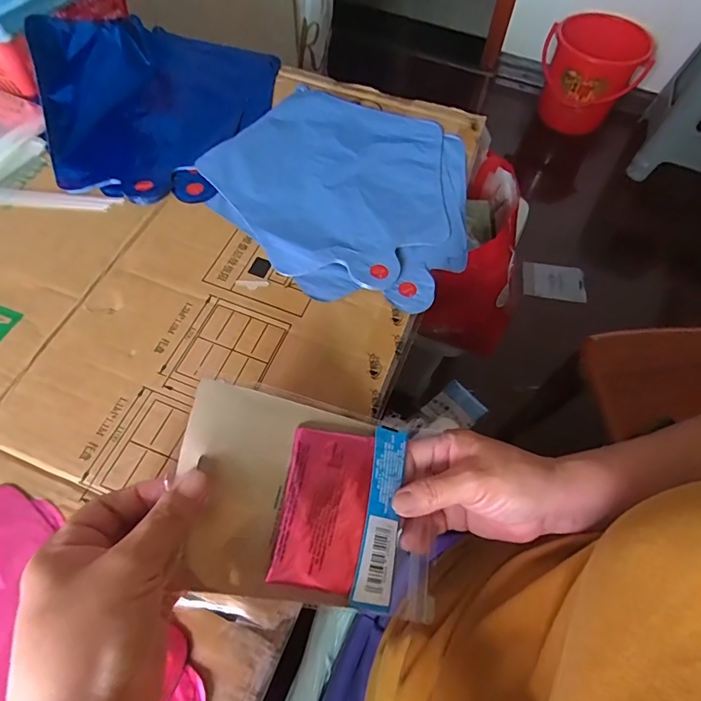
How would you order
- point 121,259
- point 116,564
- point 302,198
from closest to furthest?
1. point 116,564
2. point 121,259
3. point 302,198

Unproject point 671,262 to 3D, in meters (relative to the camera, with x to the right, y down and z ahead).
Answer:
(1.241, -0.342, 1.747)

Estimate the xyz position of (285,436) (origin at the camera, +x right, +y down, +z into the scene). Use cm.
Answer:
(-4.1, 5.4, 28.1)

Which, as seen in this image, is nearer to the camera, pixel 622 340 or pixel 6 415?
pixel 6 415

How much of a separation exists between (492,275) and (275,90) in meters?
0.383

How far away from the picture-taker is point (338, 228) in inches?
15.83

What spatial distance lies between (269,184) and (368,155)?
105 millimetres

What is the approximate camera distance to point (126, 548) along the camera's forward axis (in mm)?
205

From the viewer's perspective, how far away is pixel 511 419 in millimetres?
1193

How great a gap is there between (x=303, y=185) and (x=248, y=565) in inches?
12.97

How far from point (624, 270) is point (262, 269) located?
71.28 inches

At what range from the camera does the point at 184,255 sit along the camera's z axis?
0.384m

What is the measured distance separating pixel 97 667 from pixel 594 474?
29.2 centimetres

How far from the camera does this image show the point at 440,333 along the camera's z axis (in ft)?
2.470

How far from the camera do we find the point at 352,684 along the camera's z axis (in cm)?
39.1

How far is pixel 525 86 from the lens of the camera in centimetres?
190.3

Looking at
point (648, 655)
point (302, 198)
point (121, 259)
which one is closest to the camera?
point (648, 655)

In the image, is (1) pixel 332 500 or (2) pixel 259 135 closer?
(1) pixel 332 500

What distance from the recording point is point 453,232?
41.6 cm

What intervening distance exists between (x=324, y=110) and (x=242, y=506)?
0.414 meters

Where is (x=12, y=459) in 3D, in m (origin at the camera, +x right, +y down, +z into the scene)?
(-0.225, 0.072, 0.300)

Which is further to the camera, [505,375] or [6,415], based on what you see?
[505,375]

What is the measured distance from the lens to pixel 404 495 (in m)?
0.302
